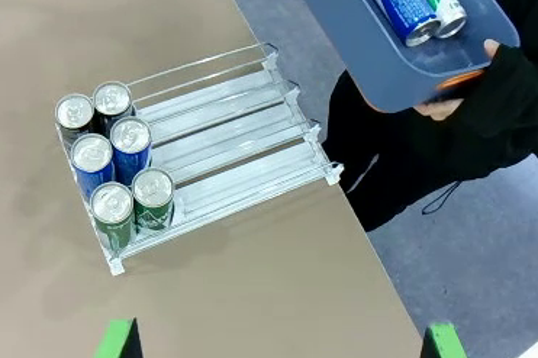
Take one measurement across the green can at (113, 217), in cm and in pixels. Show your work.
Physical span ~ 4.8 cm
Edges: (94, 223), (132, 212)
Span in the image = sqrt((132 - 94)**2 + (223 - 212)**2) = 40 px
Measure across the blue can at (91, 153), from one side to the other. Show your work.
Physical span ~ 6.4 cm
Edges: (85, 134), (100, 183)
Span in the image = sqrt((100 - 85)**2 + (183 - 134)**2) = 51 px
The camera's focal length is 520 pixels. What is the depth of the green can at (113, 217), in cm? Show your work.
Distance = focal length * physical span / span in the image = 520 * 4.8 / 40 = 62.4 cm
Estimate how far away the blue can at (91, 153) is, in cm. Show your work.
Distance = focal length * physical span / span in the image = 520 * 6.4 / 51 = 65.3 cm
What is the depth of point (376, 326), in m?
0.75
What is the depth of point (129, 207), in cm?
60.4
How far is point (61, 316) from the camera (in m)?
0.67
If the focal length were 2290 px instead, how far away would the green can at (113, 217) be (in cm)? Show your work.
Distance = focal length * physical span / span in the image = 2290 * 4.8 / 40 = 274.8 cm
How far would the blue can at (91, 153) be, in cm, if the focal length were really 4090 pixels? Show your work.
Distance = focal length * physical span / span in the image = 4090 * 6.4 / 51 = 513.3 cm
